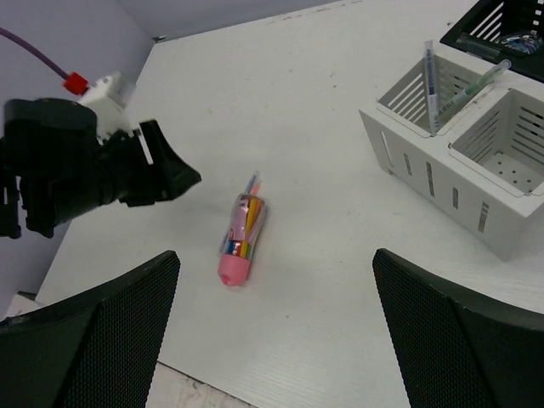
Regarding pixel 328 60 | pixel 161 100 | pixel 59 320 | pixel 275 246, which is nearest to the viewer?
pixel 59 320

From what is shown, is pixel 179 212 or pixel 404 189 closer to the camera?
pixel 404 189

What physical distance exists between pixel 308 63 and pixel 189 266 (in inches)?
16.37

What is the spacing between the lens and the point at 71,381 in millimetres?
72

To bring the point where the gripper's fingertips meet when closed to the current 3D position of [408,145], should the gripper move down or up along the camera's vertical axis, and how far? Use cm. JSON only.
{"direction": "up", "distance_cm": 8.0}

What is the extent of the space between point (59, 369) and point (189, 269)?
1.609ft

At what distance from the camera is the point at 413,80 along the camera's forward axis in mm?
358

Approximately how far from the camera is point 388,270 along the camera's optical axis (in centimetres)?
12.9

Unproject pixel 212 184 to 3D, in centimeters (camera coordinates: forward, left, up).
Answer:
(59.4, 11.7, 4.3)

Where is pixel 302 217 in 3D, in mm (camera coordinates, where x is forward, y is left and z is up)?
(487, -34, -11)

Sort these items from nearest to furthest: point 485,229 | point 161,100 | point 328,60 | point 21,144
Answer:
point 21,144 → point 485,229 → point 328,60 → point 161,100

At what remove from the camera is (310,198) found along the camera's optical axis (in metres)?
0.493

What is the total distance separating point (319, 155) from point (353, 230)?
13.7 centimetres

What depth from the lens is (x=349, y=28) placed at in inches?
23.39

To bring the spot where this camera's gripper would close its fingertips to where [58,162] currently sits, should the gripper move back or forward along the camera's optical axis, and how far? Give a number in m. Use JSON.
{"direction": "forward", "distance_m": 0.137}

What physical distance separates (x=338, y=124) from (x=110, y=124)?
1.065ft

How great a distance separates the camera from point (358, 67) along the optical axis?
55.0 centimetres

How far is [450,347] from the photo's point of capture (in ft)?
0.272

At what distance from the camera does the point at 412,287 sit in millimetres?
106

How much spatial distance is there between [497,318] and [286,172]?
0.471m

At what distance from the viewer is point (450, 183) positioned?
0.311m

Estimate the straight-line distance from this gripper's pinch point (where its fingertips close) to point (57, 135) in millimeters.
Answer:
235

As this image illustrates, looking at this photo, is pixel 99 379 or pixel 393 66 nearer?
pixel 99 379

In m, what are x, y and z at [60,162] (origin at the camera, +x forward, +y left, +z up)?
(0.288, 0.190, 0.041)

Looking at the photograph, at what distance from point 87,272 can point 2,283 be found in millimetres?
206

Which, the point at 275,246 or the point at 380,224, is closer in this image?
the point at 380,224

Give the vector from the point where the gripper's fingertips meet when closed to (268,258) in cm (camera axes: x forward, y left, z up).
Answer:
(33.6, 1.4, -5.4)
